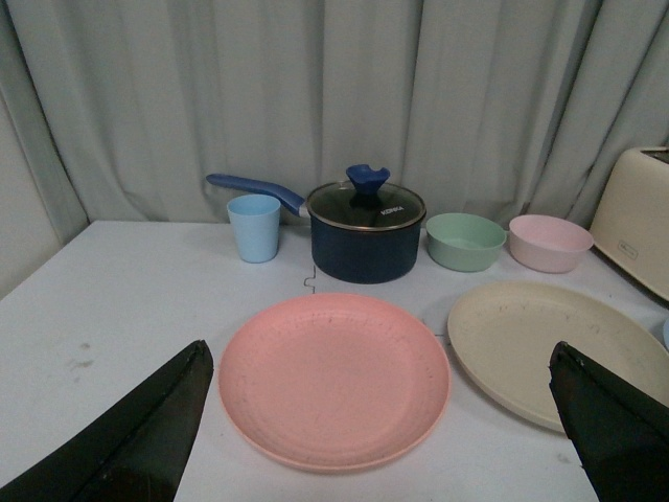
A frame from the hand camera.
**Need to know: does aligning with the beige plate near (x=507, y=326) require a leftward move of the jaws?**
No.

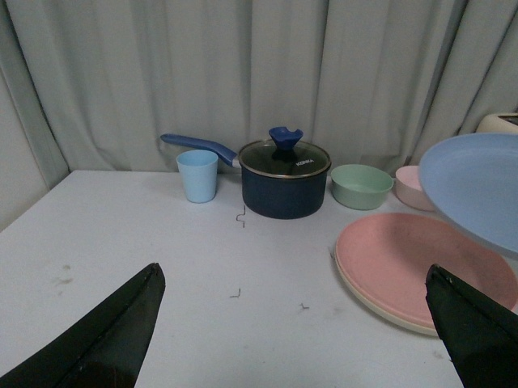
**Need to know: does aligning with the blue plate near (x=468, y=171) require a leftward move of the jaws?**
No.

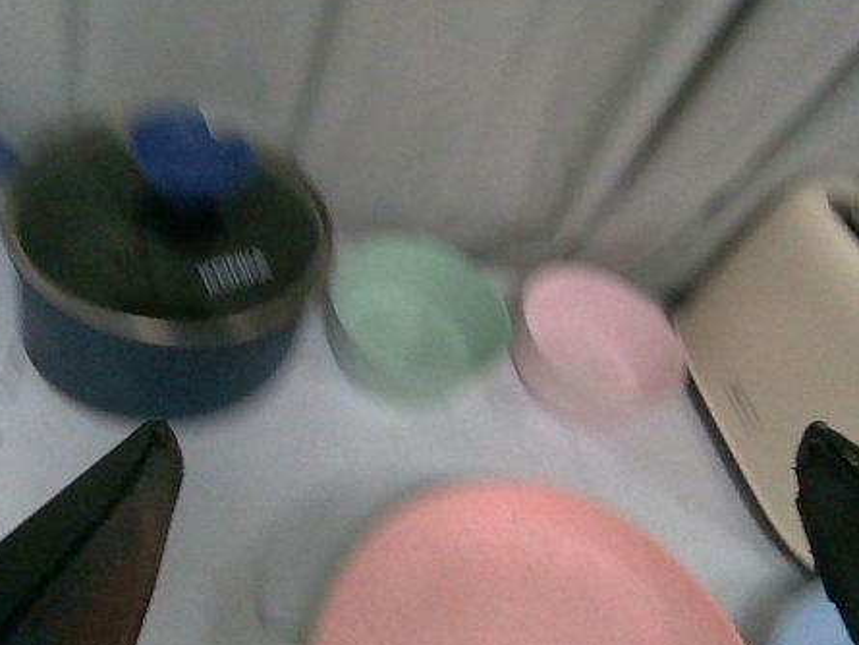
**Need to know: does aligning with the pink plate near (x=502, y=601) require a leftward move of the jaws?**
No.

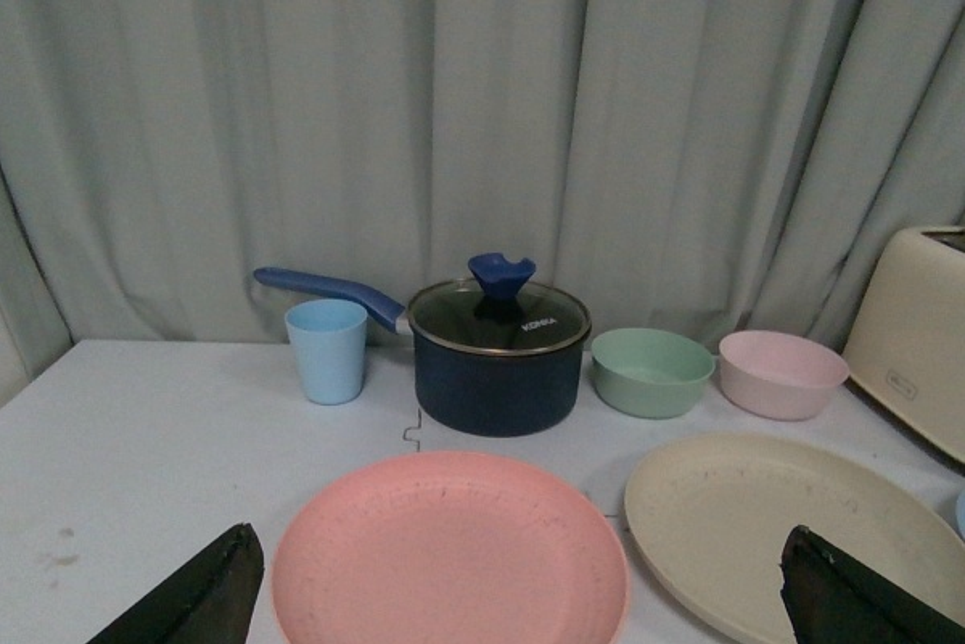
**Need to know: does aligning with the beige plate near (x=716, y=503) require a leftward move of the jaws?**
No.

